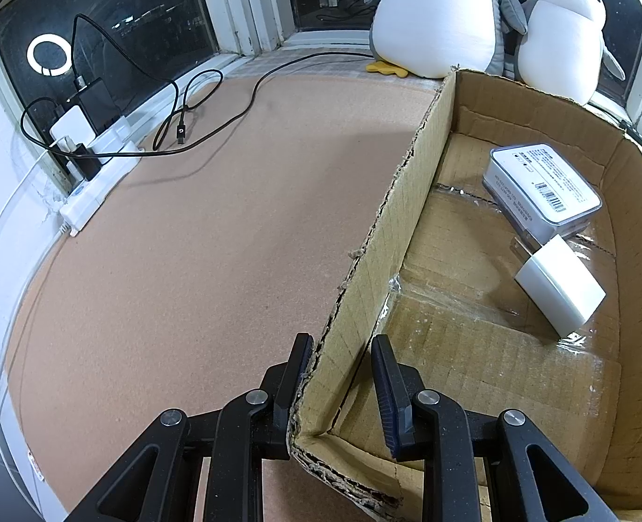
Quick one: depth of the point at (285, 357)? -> around 14.2 centimeters
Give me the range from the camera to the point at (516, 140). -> around 18.7 centimeters
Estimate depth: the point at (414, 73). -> around 29.5 centimeters
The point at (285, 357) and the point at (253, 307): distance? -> around 3.6 centimeters
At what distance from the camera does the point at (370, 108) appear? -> around 25.9 centimeters
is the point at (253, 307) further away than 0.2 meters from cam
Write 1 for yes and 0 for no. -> 0
